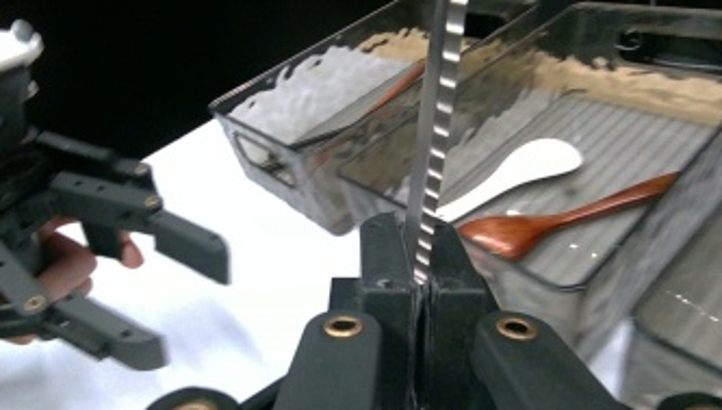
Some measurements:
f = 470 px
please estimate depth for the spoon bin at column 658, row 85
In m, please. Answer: approximately 0.365 m
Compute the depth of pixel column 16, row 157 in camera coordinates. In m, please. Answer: approximately 0.214 m
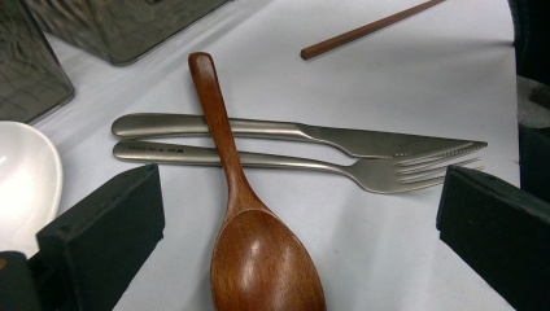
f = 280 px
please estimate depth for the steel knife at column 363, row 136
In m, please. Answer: approximately 0.175 m
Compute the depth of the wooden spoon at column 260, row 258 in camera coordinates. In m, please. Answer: approximately 0.112 m
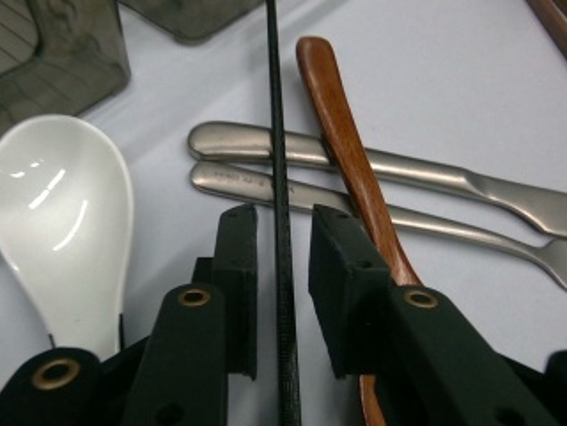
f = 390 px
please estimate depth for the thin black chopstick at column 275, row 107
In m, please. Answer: approximately 0.160 m
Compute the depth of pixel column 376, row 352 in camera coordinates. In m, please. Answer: approximately 0.076 m
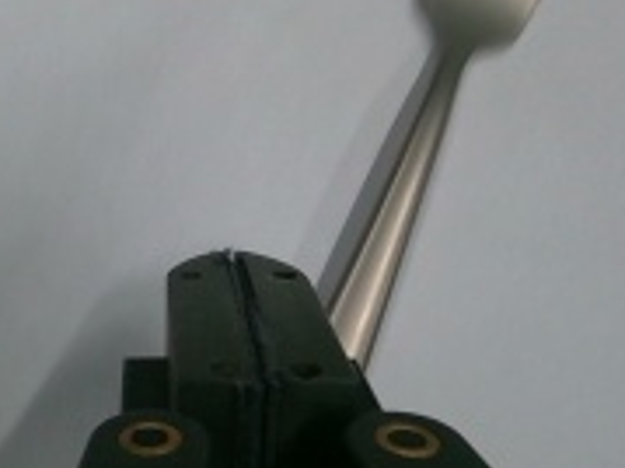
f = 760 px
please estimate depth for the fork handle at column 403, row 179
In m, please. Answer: approximately 0.142 m
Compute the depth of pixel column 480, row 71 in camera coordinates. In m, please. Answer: approximately 0.158 m
